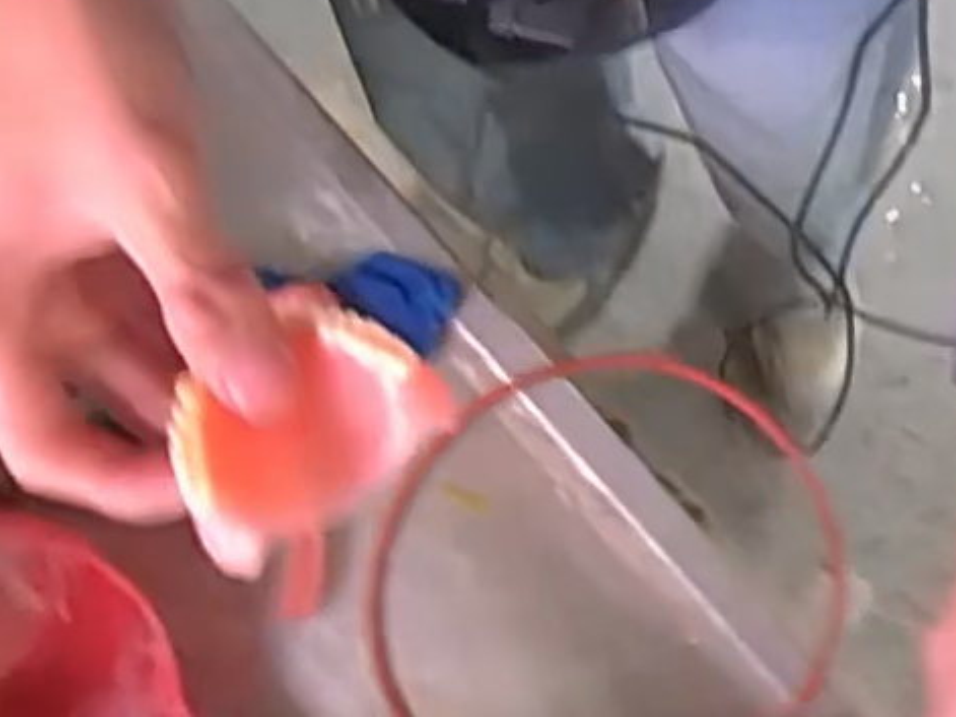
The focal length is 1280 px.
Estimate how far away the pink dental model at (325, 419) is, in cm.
28.9
